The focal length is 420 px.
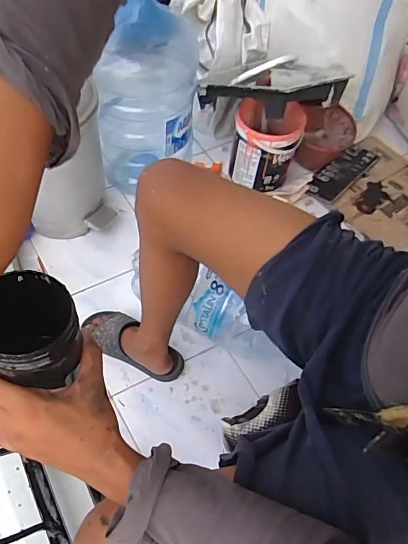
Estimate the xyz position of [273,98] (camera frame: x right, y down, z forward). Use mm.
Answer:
(150, -364, 1138)

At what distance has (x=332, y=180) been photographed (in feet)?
4.63

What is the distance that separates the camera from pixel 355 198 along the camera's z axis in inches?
54.19

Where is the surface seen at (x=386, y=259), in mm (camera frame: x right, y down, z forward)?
(226, -1, 576)

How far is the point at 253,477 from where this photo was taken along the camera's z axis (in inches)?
15.33

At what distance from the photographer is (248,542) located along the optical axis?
11.40 inches

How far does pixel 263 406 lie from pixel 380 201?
0.95 meters

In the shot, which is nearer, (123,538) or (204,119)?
(123,538)

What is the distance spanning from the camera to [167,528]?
297 millimetres

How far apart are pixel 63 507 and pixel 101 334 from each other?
0.43 metres

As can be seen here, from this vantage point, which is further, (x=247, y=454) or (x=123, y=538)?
(x=247, y=454)

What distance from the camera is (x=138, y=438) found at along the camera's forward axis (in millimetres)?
844

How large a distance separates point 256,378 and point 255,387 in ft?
0.08

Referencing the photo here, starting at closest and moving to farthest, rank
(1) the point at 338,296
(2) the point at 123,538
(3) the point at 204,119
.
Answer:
(2) the point at 123,538
(1) the point at 338,296
(3) the point at 204,119

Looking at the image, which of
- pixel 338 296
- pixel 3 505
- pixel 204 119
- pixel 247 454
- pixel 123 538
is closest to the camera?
pixel 123 538

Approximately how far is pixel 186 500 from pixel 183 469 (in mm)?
41

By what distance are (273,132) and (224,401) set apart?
2.418 feet

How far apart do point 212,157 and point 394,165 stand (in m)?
0.56

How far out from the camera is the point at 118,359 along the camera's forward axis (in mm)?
971

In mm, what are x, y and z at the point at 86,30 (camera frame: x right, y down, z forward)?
(-77, -142, 309)

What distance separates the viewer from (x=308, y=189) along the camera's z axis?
4.452 feet

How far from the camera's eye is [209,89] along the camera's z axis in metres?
1.23

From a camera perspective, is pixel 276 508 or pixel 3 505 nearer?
pixel 276 508
